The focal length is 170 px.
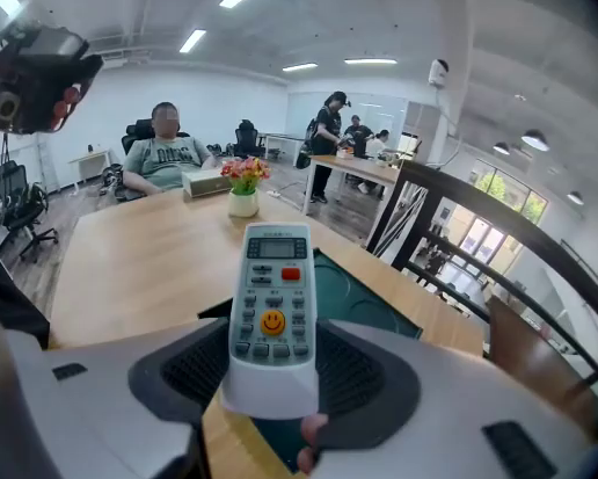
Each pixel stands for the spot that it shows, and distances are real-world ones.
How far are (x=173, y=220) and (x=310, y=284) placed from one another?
1.897 feet

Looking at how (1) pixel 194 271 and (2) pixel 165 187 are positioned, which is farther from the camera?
(2) pixel 165 187

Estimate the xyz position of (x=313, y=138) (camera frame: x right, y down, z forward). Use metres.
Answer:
(0.224, -1.359, 2.177)

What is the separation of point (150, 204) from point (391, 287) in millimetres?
884

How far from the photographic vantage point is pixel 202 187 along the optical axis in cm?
65.0

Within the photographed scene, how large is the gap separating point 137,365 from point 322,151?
102.07 inches

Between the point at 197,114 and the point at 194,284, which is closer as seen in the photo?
the point at 194,284

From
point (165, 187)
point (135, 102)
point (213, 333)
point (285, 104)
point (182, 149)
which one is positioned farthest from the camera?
point (285, 104)

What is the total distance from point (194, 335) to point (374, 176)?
176.7 cm

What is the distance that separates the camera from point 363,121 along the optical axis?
4276 millimetres

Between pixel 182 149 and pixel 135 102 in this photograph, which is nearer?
pixel 182 149

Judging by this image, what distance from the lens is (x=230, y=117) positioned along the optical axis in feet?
15.240

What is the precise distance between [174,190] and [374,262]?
874mm

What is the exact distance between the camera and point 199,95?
367.1cm

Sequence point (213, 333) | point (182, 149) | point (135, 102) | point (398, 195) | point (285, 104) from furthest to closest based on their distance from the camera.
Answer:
point (285, 104) > point (135, 102) > point (182, 149) > point (398, 195) > point (213, 333)

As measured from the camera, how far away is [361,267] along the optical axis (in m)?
0.464

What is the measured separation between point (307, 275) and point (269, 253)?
2.9 cm

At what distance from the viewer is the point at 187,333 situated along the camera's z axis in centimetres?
6.4

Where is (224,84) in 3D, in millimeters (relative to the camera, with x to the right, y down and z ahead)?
(-2127, -4803, 3940)

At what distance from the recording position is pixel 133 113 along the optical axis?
8.672ft

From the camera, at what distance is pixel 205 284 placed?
0.330m

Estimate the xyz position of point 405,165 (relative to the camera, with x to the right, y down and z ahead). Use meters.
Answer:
(0.423, -0.286, 0.616)

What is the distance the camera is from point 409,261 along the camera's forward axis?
75.9 cm
